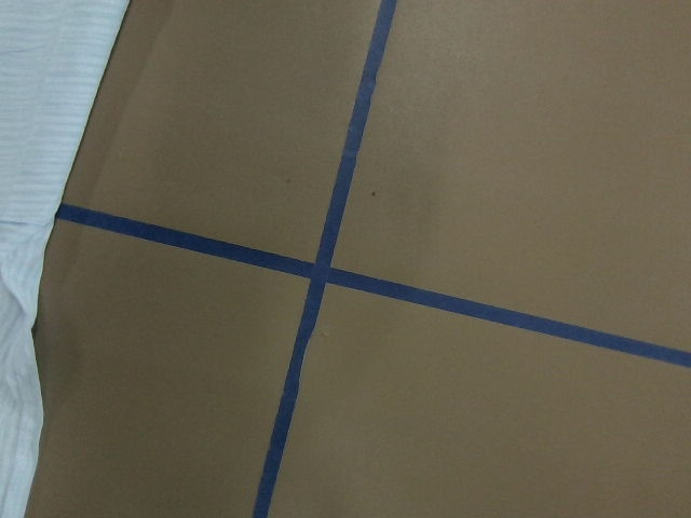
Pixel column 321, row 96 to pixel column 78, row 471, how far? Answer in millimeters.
273 millimeters
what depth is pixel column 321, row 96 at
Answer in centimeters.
31.6 centimeters
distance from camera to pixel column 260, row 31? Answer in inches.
12.3 inches
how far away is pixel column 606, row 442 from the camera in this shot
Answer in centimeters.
33.2 centimeters
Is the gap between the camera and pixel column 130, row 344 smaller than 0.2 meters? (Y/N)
N
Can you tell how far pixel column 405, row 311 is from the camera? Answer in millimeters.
319 millimeters
